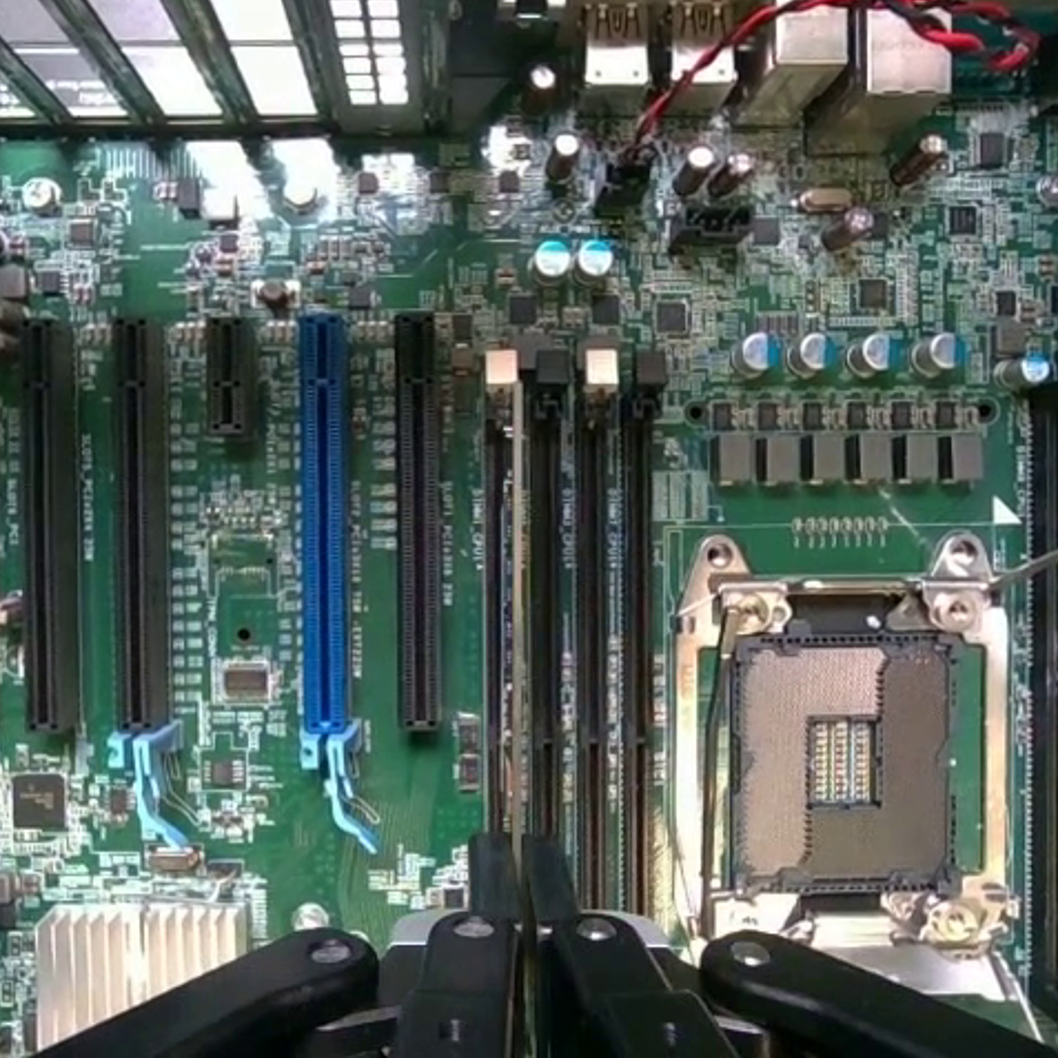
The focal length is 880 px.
**Question:** Guess how far the bare CPU socket at (843, 759) is from the lens. I need it in cm. Leave out the unit.
**Answer:** 19.8

**Question:** Determine the physical width of the bare CPU socket at (843, 759). I need it in cm. Leave out the unit.
**Answer:** 4.9

